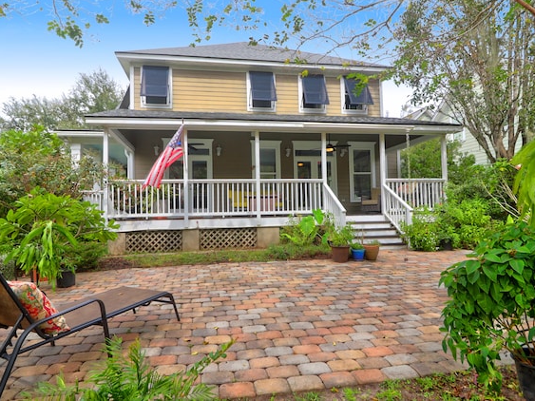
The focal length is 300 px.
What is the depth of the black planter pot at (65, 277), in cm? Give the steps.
Endpoints: (56, 279), (75, 279)
True size ≈ 31.1 cm
Size in the image = 75 − 56 = 19 px
Depth = focal length × true size ÷ size in the image = 300 × 31.1 ÷ 19 = 491.1 cm
